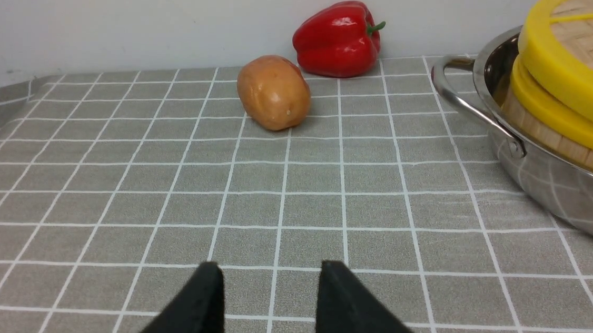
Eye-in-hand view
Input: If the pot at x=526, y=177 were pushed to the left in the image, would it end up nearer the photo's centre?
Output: Yes
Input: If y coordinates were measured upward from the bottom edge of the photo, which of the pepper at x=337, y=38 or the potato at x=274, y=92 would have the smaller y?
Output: The potato
